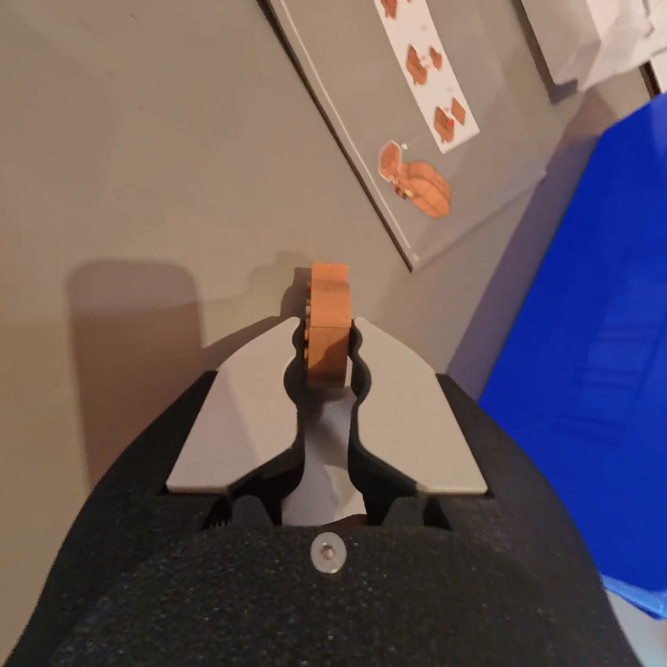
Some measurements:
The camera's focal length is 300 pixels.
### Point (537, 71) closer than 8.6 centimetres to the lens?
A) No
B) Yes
A

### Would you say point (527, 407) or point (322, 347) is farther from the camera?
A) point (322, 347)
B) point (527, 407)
B

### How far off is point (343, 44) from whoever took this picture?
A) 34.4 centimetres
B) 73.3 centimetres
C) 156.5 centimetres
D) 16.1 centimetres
D

